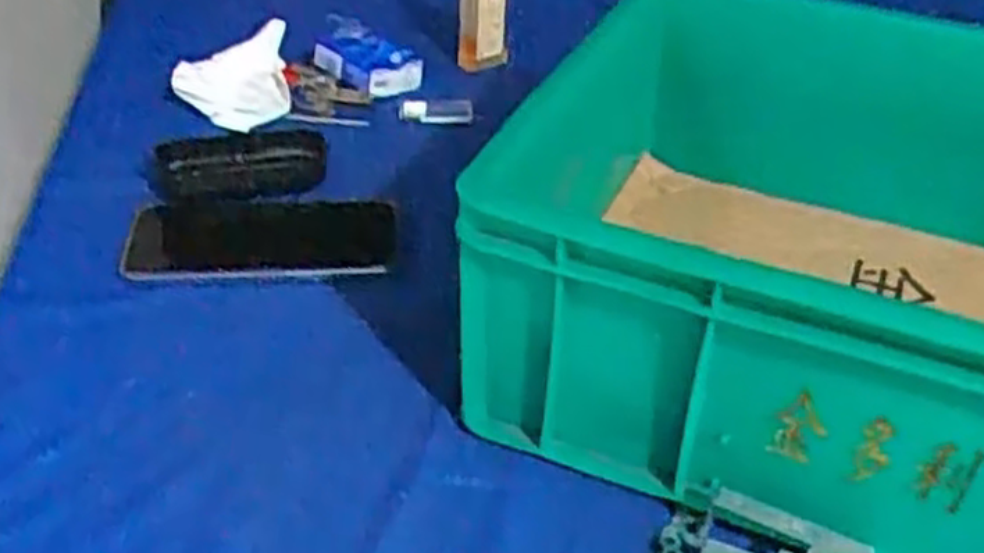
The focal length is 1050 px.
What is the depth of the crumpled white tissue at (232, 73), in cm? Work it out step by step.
Edges: (170, 82), (286, 28)
Real span ~ 9.6 cm
Span in the image = sqrt((286 - 170)**2 + (82 - 28)**2) = 128 px
Depth = focal length * real span / span in the image = 1050 * 9.6 / 128 = 78.8 cm
